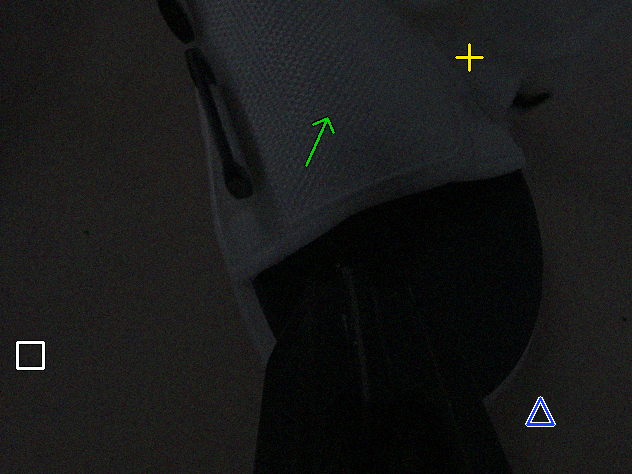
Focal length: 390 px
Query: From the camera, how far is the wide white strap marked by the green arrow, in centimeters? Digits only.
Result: 9.2
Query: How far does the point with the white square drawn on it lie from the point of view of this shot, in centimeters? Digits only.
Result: 11.0
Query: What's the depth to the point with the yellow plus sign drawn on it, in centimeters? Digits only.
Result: 11.7
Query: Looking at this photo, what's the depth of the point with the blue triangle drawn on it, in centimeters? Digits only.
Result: 11.0
